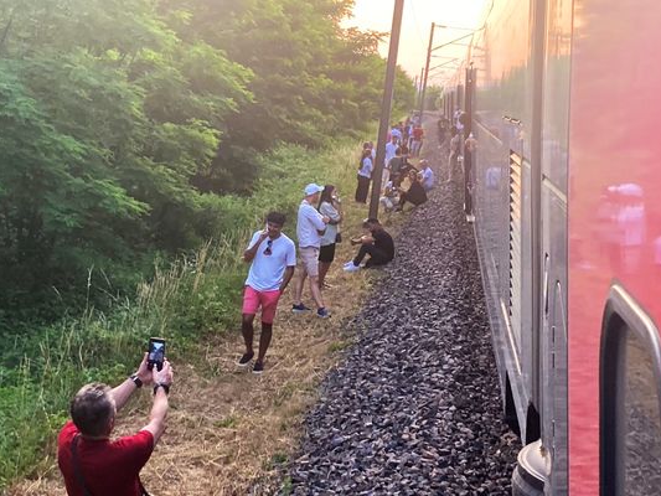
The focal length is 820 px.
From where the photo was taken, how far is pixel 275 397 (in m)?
7.78

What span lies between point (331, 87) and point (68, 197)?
1237 inches

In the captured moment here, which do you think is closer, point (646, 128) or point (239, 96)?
point (646, 128)

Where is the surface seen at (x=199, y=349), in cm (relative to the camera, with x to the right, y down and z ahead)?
(-148, 114, 933)

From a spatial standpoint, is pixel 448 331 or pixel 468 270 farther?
pixel 468 270

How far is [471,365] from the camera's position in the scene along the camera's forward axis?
7.85 metres

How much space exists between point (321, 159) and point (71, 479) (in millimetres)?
26886

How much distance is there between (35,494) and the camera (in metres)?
5.81

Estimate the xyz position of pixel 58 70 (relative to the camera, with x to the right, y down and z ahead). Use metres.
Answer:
(-3.76, -2.47, 11.49)

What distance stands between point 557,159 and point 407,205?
17753mm

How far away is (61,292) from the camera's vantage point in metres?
12.6

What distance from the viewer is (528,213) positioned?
3.87 m

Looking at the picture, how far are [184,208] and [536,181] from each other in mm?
12723

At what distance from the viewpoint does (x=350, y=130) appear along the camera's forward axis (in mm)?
44456

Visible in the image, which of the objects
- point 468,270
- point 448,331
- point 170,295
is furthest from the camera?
point 468,270

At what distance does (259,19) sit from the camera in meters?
28.1

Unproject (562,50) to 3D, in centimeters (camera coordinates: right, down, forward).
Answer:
(77, -65, 271)

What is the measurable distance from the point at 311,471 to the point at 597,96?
437 centimetres

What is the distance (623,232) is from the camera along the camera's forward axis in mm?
1639

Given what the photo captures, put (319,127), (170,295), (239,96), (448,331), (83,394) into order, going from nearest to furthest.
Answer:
(83,394) < (448,331) < (170,295) < (239,96) < (319,127)

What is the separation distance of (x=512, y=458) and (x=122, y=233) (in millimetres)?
10257

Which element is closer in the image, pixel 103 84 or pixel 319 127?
pixel 103 84

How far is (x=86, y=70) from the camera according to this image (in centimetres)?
1164
